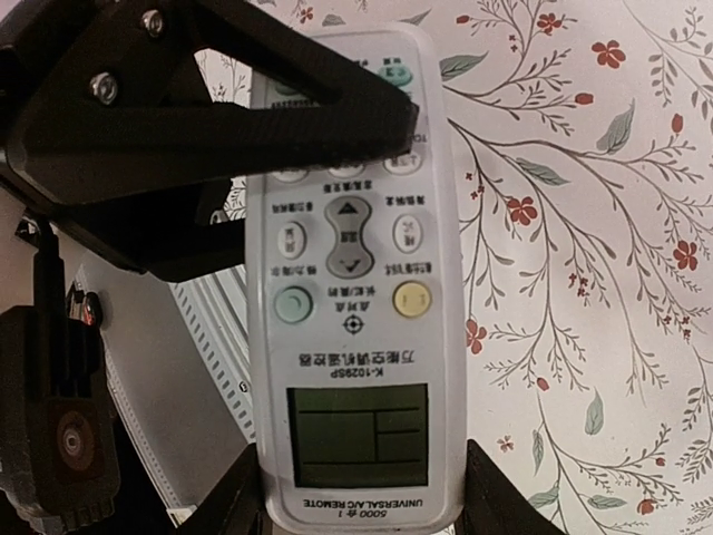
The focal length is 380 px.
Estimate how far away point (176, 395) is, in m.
0.423
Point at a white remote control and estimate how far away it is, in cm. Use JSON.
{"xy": [354, 287], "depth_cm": 8.0}
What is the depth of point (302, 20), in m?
0.248
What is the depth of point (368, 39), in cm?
9.0
